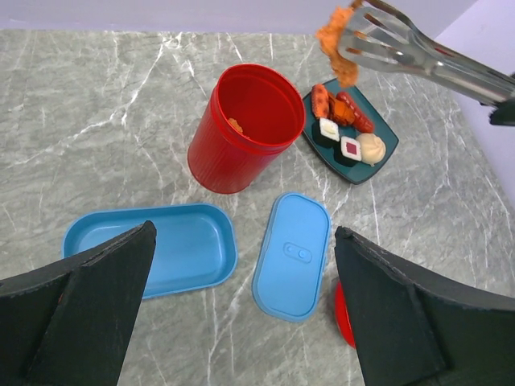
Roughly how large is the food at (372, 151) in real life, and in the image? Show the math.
Physical span ≈ 5.4 cm
Edges: (368, 133), (375, 163)
Span in pixels = sqrt((375 - 368)^2 + (163 - 133)^2) = 31 px
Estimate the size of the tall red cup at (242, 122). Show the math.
Physical span ≈ 17.6 cm
Edges: (192, 173), (286, 79)
Span in pixels = sqrt((286 - 192)^2 + (173 - 79)^2) = 133 px
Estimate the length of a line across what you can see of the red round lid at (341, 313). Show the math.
Physical span ≈ 7.0 cm
Edges: (336, 290), (348, 343)
Span in pixels = sqrt((348 - 336)^2 + (343 - 290)^2) = 54 px
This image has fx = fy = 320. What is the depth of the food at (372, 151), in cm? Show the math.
Depth = focal length * physical span / span in pixels = 320 * 5.4 / 31 = 55.7 cm
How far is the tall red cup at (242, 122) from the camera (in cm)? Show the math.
Depth = focal length * physical span / span in pixels = 320 * 17.6 / 133 = 42.3 cm
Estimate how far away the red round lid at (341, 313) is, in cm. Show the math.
Depth = focal length * physical span / span in pixels = 320 * 7.0 / 54 = 41.5 cm
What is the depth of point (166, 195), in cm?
42.6
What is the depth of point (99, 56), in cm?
45.4
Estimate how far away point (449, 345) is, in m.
0.06
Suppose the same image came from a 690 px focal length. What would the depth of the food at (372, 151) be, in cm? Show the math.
Depth = focal length * physical span / span in pixels = 690 * 5.4 / 31 = 120.2 cm
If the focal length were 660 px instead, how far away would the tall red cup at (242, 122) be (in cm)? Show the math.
Depth = focal length * physical span / span in pixels = 660 * 17.6 / 133 = 87.3 cm
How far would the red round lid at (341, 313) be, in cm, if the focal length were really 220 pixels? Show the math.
Depth = focal length * physical span / span in pixels = 220 * 7.0 / 54 = 28.5 cm
